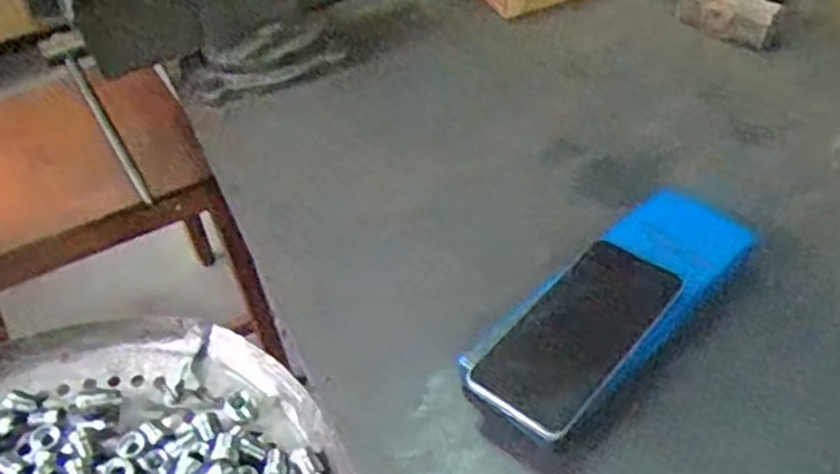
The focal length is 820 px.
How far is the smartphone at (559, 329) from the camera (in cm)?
56.3
